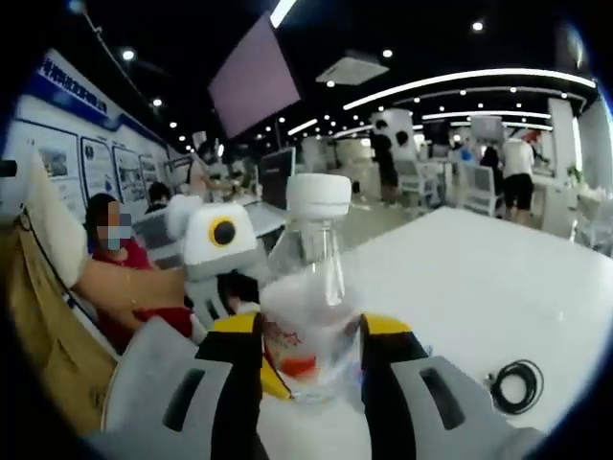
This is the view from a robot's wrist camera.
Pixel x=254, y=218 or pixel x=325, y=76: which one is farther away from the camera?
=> pixel x=325, y=76
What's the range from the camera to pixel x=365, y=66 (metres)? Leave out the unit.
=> 2.34
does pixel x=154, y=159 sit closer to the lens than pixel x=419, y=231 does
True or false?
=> false
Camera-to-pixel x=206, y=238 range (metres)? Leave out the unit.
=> 0.15
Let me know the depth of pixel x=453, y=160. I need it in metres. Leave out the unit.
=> 2.74
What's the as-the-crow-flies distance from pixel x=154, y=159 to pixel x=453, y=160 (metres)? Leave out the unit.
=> 5.56
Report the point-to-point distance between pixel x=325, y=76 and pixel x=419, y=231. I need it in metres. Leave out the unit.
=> 3.09
